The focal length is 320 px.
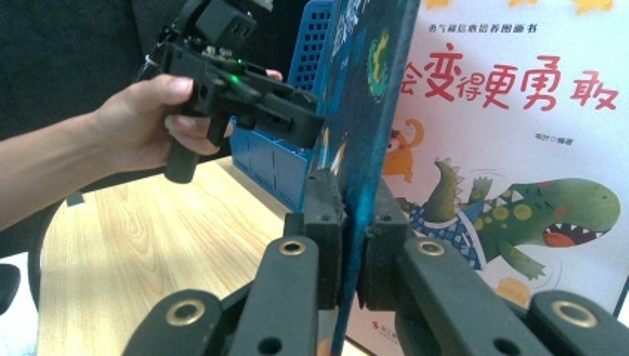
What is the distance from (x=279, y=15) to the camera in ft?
4.233

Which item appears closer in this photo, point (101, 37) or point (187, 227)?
point (187, 227)

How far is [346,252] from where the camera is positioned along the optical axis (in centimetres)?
8.4

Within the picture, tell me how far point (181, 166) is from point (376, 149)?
234mm

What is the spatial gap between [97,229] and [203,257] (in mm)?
172

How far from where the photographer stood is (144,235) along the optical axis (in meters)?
0.407

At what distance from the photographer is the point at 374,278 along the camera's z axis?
0.078 meters

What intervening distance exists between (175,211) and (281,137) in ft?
1.032

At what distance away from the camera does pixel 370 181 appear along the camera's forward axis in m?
0.078

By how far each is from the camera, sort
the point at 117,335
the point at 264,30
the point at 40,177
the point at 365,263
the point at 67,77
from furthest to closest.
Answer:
the point at 264,30 > the point at 67,77 > the point at 117,335 > the point at 40,177 > the point at 365,263

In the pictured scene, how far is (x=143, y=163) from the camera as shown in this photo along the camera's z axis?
275 millimetres

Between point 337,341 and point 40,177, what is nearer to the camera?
point 337,341

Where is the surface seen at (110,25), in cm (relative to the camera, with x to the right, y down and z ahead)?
(-64.2, -47.9, 101.0)

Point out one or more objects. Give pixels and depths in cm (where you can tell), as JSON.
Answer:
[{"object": "blue book", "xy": [364, 111], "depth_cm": 9.0}, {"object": "green dinosaur", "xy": [551, 208]}]

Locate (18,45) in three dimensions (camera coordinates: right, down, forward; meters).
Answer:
(-0.813, -0.365, 0.884)

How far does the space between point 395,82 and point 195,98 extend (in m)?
0.172

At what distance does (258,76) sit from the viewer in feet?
0.879

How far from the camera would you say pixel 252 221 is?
1.402 feet
